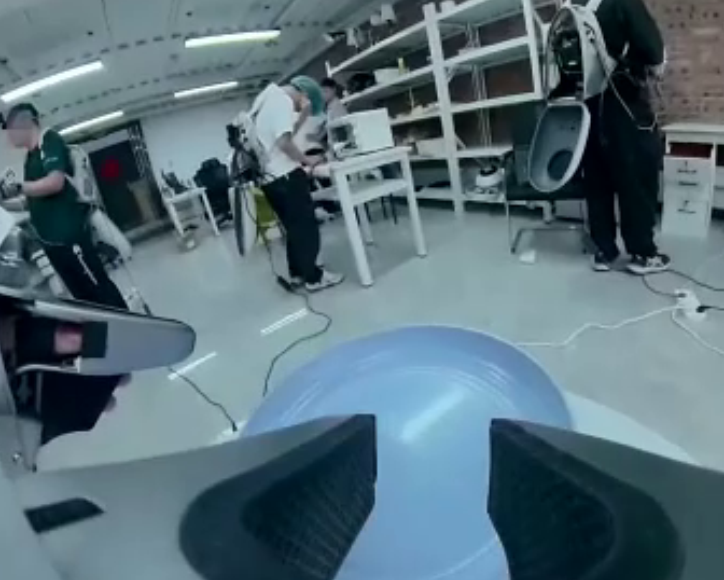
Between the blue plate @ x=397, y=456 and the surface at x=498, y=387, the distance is 101 millimeters.
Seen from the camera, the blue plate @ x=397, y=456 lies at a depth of 250 millimeters.
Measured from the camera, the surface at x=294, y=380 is 314 millimeters away.
